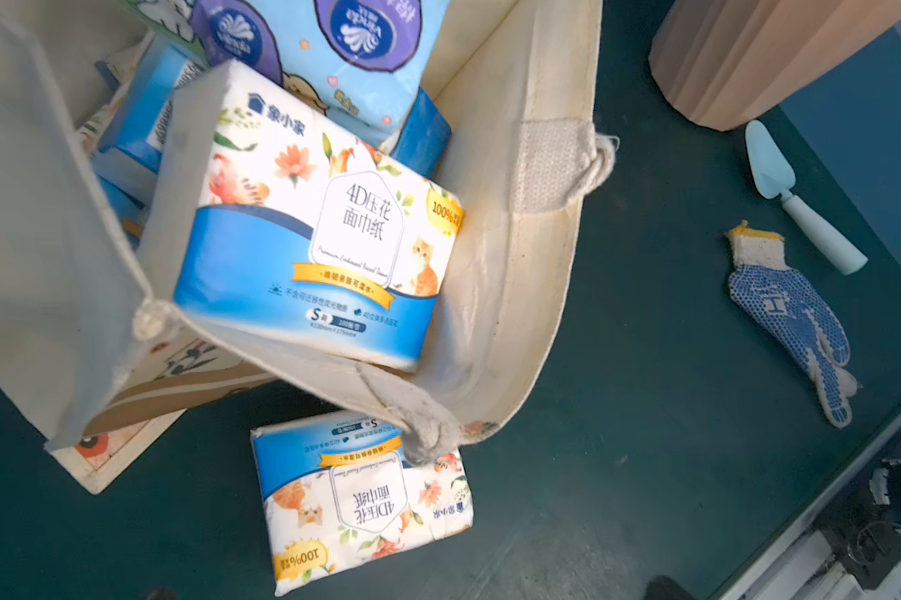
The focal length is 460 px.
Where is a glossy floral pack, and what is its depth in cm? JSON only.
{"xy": [352, 507], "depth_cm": 27.2}
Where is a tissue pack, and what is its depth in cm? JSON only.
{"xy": [315, 233], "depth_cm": 17.1}
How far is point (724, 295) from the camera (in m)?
0.492
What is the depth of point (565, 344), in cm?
42.6
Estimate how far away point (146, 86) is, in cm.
19.0
